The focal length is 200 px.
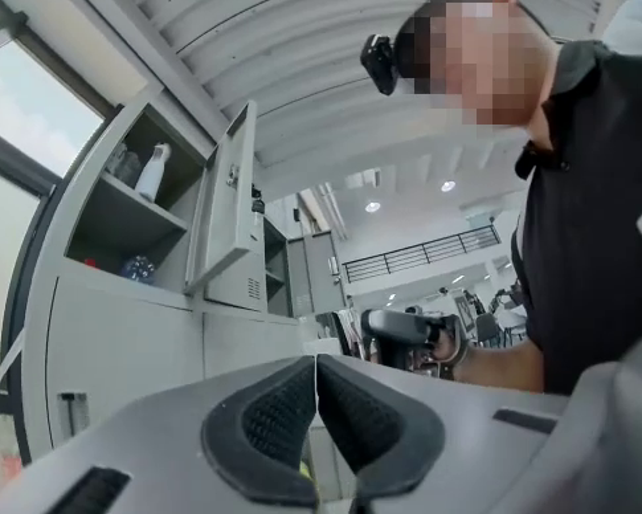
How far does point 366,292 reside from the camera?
7405 mm

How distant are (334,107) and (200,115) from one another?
1.019 metres

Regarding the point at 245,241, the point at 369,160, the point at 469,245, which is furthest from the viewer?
the point at 469,245

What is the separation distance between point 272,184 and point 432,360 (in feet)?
6.218

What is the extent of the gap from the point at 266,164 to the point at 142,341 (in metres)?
1.940

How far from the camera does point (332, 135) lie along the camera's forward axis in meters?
1.680

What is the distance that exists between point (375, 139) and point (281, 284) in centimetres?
149.3

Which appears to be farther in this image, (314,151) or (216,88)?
(314,151)

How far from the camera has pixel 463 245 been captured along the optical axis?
6.820m

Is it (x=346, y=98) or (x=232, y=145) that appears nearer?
(x=232, y=145)

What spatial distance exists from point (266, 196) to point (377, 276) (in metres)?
6.326

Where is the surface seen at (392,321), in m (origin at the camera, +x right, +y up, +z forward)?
(0.079, -0.070, 0.208)

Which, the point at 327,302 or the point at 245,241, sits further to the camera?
the point at 327,302

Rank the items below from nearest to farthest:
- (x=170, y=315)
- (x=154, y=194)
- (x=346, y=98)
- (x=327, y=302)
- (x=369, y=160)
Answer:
(x=170, y=315), (x=154, y=194), (x=327, y=302), (x=346, y=98), (x=369, y=160)

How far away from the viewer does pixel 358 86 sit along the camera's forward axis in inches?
50.20

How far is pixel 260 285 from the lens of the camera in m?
0.671

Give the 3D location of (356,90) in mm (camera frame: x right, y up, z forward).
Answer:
(282, 1301, 1306)

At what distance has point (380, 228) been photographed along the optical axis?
7.438 m

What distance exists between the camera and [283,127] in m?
1.530

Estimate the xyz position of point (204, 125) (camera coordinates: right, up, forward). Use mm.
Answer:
(-828, 955, 1173)

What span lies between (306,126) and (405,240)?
6526 mm

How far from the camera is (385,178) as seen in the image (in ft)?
17.894

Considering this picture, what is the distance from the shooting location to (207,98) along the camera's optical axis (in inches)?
43.21
